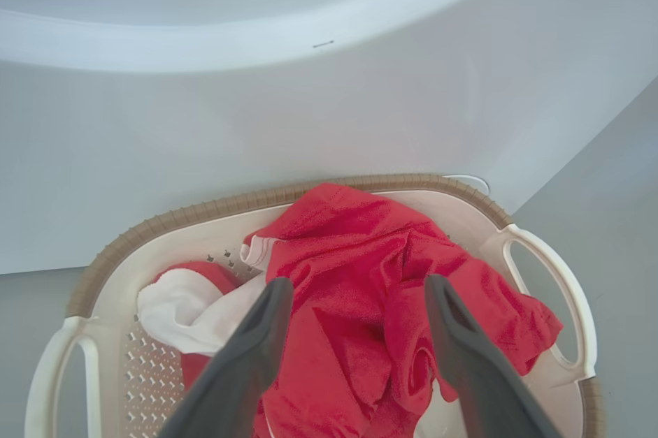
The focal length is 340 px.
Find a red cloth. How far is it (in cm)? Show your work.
Location: (361, 246)
Edge pixels: (295, 203), (424, 411)
Span in pixels = √((424 - 295)² + (411 - 203)²) = 245 px
True span ≈ 15.3 cm
Distance = focal length × true span / span in pixels = 340 × 15.3 / 245 = 21.2 cm
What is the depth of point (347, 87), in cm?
18.1
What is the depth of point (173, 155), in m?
0.199
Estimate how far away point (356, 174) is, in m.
0.254
